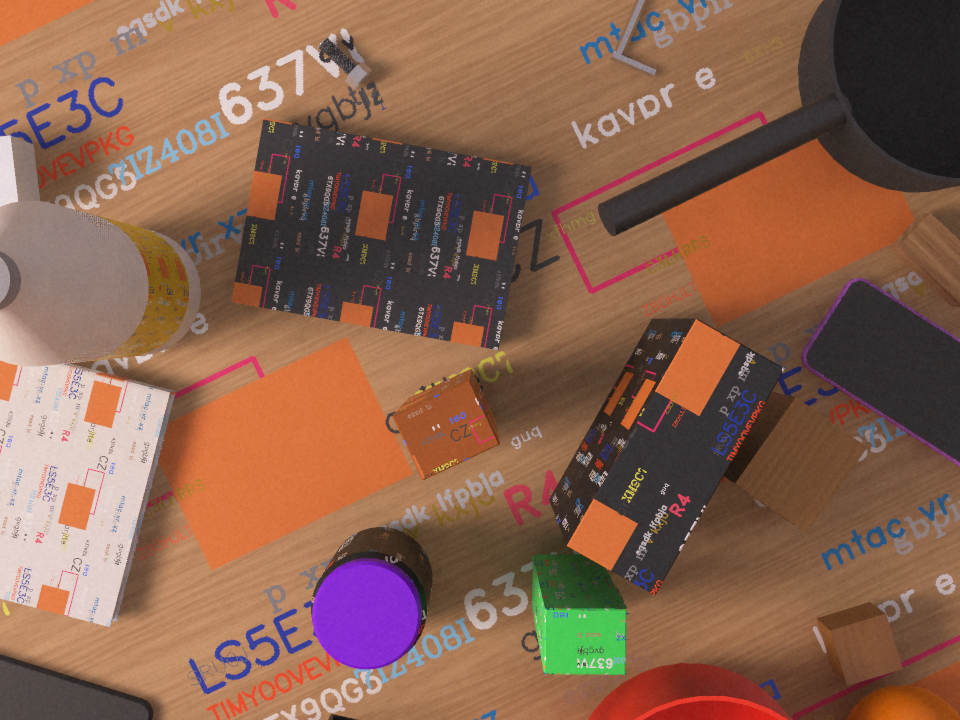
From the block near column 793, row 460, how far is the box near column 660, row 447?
15.3 cm
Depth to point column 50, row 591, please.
96.4 cm
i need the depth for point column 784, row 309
97.8 cm
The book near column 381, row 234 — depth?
95.4 cm
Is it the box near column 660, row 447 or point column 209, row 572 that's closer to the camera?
The box near column 660, row 447
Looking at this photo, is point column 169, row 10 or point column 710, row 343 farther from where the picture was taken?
Point column 169, row 10
